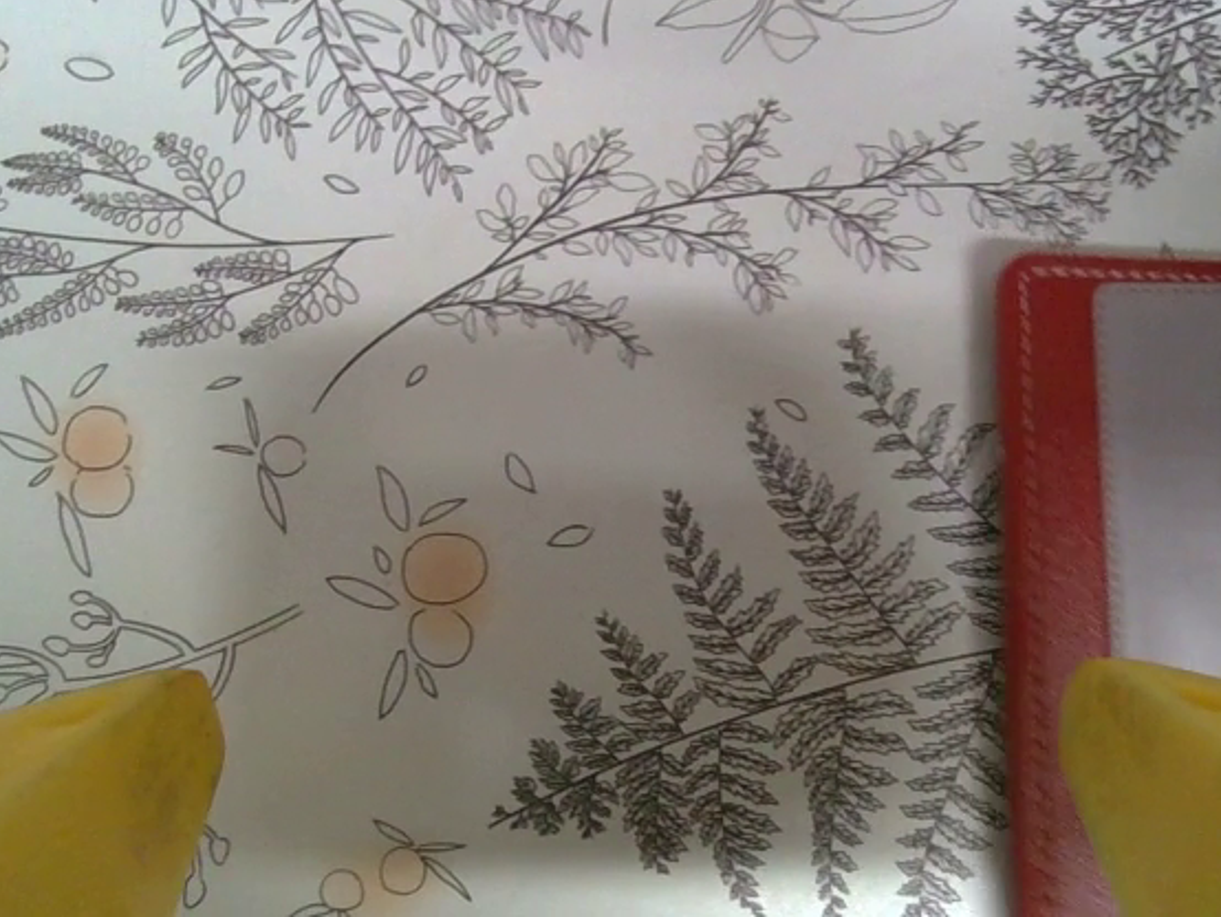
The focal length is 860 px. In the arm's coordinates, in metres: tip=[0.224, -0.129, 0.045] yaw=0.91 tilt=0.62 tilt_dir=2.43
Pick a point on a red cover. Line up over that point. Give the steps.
Red cover: pixel (1054, 547)
Spot straight below the gripper: (631, 659)
Error right in the image: about 0.063 m
Error up in the image: about 0.015 m
Image right, in the arm's axes = (cos(yaw), sin(yaw)) = (cos(0.91), sin(0.91)) = (0.614, 0.790)
Image up, in the arm's axes = (-sin(yaw), cos(yaw)) = (-0.790, 0.614)
Move = error right * image right + error up * image up = 0.063 * (0.614, 0.790) + 0.015 * (-0.790, 0.614) = (0.027, 0.059) m
New position = tip + move = (0.224, -0.129) + (0.027, 0.059) = (0.251, -0.070) m
Distance to move = sqrt(0.027^2 + 0.059^2) = 0.065 m
Lined up before the move (within 0.02 m)? 0.065 >= 0.02, so no
